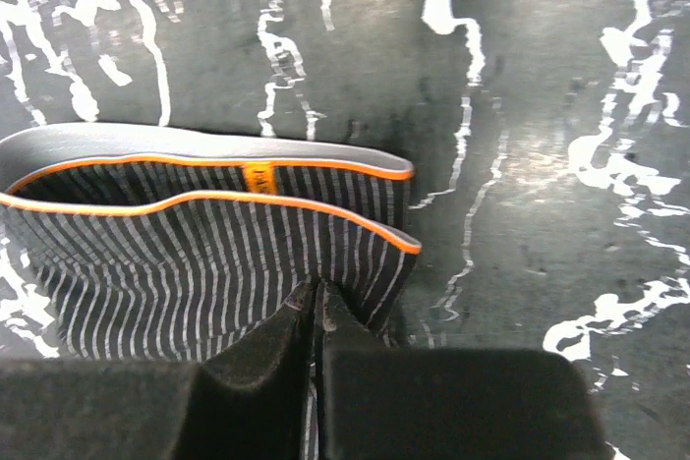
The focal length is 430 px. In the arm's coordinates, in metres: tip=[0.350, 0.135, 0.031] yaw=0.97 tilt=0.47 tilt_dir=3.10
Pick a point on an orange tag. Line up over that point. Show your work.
Orange tag: at (258, 171)
Where the gripper would land: (327, 265)
Error right in the image ≈ -0.022 m
Error up in the image ≈ 0.038 m
Image right, in the arm's axes = (cos(yaw), sin(yaw)) = (cos(0.97), sin(0.97)) = (0.565, 0.825)
Image up, in the arm's axes = (-sin(yaw), cos(yaw)) = (-0.825, 0.565)
Move = error right · image right + error up · image up = -0.022 · (0.565, 0.825) + 0.038 · (-0.825, 0.565) = (-0.044, 0.003) m
New position = tip + move = (0.350, 0.135) + (-0.044, 0.003) = (0.306, 0.138) m
Length of the move = √((-0.044)² + 0.003²) = 0.044 m
Lined up to begin with (within 0.02 m)? 0.044 ≥ 0.02, so no
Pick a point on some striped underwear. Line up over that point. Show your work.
Striped underwear: at (177, 236)
Where the gripper would land: (327, 265)
Error right in the image ≈ -0.056 m
Error up in the image ≈ 0.011 m
Image right, in the arm's axes = (cos(yaw), sin(yaw)) = (cos(0.97), sin(0.97)) = (0.565, 0.825)
Image up, in the arm's axes = (-sin(yaw), cos(yaw)) = (-0.825, 0.565)
Move = error right · image right + error up · image up = -0.056 · (0.565, 0.825) + 0.011 · (-0.825, 0.565) = (-0.041, -0.040) m
New position = tip + move = (0.350, 0.135) + (-0.041, -0.040) = (0.309, 0.095) m
Length of the move = √((-0.041)² + (-0.040)²) = 0.057 m
Lined up to begin with (within 0.02 m)? 0.057 ≥ 0.02, so no
